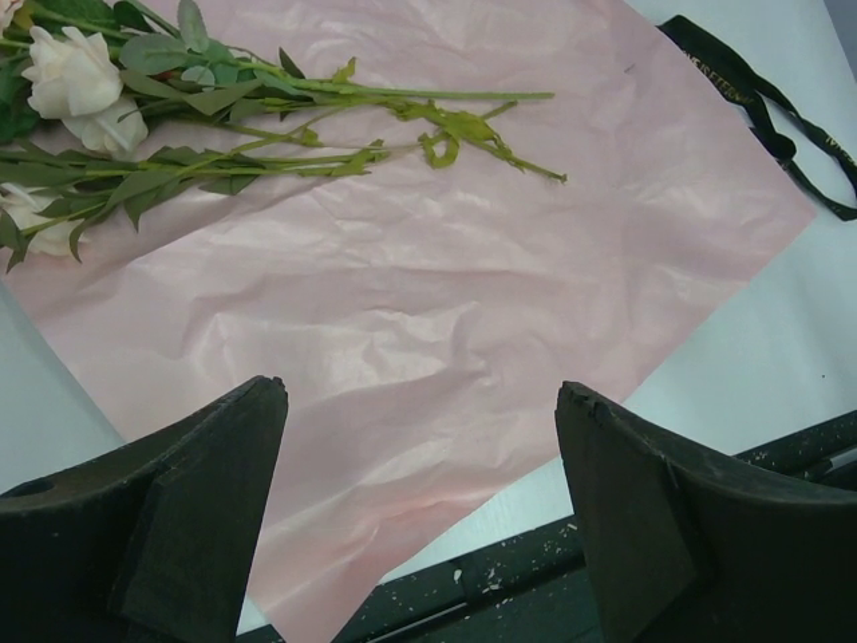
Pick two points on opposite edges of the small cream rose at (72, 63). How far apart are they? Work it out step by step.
Physical span ≈ 4.1 cm
Endpoints: (72, 27), (72, 115)
Span in the image = 115 − 27 = 88 px
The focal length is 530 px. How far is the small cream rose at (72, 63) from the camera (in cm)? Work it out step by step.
Distance from the camera = focal length × physical span ÷ span in the image = 530 × 4.1 ÷ 88 = 24.7 cm
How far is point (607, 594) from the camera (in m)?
0.107
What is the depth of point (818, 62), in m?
0.646
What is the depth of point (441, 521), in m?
0.334
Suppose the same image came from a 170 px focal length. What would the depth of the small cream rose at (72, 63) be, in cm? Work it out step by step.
Distance from the camera = focal length × physical span ÷ span in the image = 170 × 4.1 ÷ 88 = 7.9 cm
